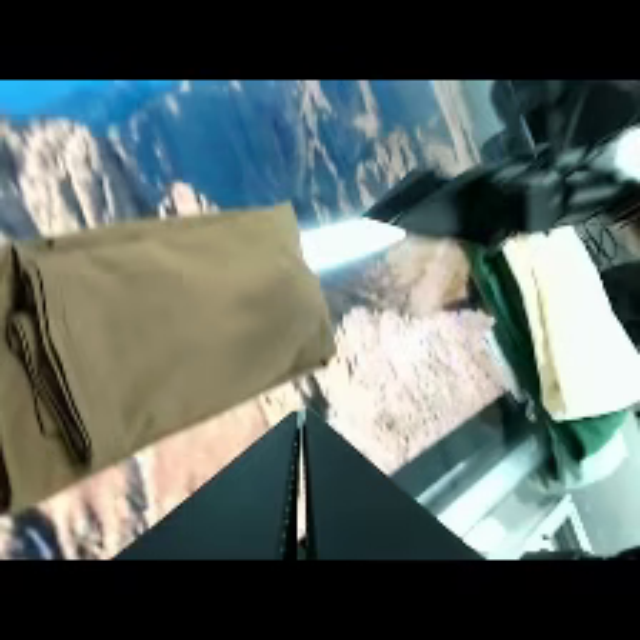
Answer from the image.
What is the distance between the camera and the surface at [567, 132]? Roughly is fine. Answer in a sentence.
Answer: The camera sees the surface at [567, 132] at a depth of 174 cm.
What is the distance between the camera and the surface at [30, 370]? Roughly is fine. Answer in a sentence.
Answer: The camera sees the surface at [30, 370] at a depth of 48 cm.
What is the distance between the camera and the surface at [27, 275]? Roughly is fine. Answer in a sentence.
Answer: The camera sees the surface at [27, 275] at a depth of 50 cm.
